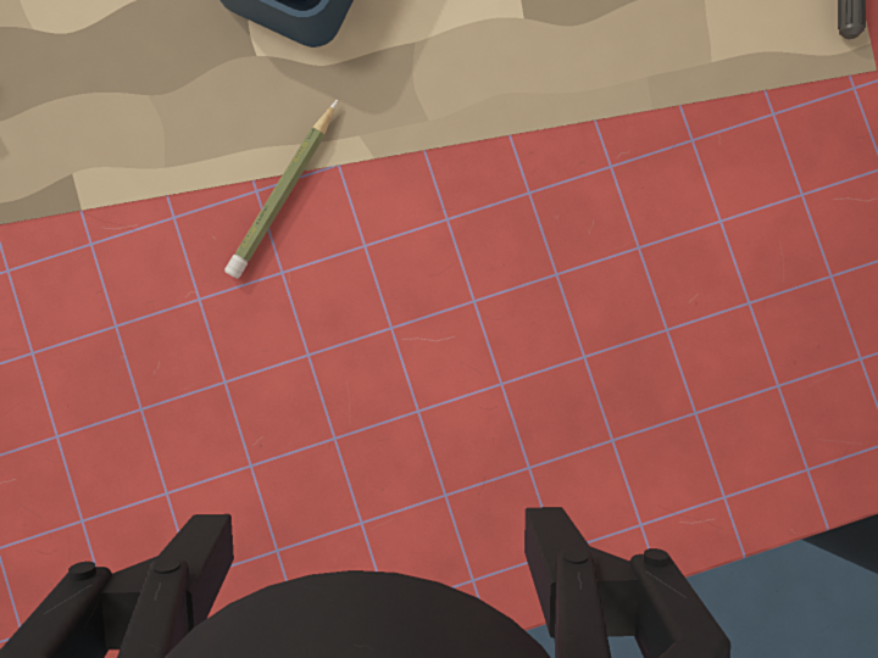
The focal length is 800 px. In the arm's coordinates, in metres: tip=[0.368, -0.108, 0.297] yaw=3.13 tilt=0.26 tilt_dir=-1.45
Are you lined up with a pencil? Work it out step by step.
Pencil: pixel (279, 195)
Where the gripper would land: (415, 438)
Offset right in the picture ≈ -0.074 m
Offset up in the picture ≈ 0.136 m
Picture right, in the arm's axes = (cos(yaw), sin(yaw)) = (cos(3.13), sin(3.13)) = (-1.000, 0.012)
Picture up, in the arm's axes = (-sin(yaw), cos(yaw)) = (-0.012, -1.000)
Move = offset right * picture right + offset up * picture up = -0.074 * (-1.000, 0.012) + 0.136 * (-0.012, -1.000) = (0.072, -0.137) m
Goal = tip + move = (0.368, -0.108) + (0.072, -0.137) = (0.440, -0.245) m
Distance to move = sqrt(0.072^2 + (-0.137)^2) = 0.155 m
Lined up (within 0.02 m)? 0.155 >= 0.02, so no
